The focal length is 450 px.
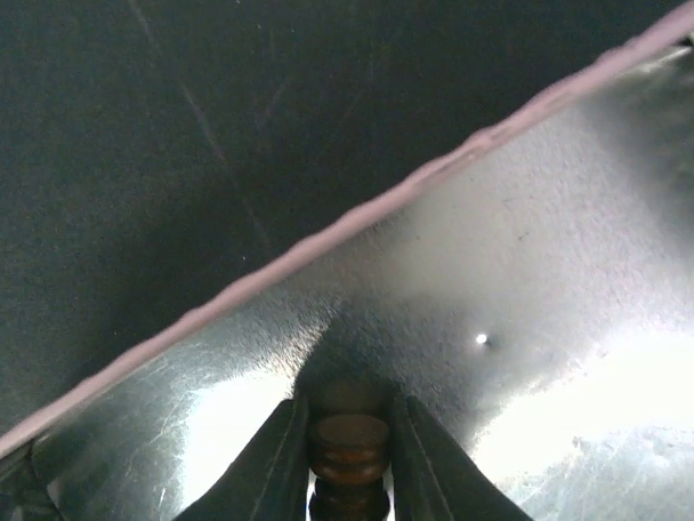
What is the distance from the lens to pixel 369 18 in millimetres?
93

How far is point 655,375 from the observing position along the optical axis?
0.319 feet

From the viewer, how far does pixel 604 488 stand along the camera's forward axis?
10.0 centimetres

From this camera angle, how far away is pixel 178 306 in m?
0.10

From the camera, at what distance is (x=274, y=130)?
0.10 metres

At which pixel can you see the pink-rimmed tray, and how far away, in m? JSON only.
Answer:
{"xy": [353, 225], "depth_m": 0.096}

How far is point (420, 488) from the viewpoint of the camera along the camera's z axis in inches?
2.54

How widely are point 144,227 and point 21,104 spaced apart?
0.04 metres

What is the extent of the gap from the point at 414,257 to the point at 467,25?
0.05m

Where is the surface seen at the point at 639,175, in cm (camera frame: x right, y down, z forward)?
(6.1, -1.8, 9.4)

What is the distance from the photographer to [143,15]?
9.4 cm

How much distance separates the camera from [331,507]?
8.7 centimetres

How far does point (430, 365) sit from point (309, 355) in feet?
0.09

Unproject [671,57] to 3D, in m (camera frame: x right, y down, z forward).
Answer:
(0.066, -0.041, 0.092)

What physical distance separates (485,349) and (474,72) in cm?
5.9
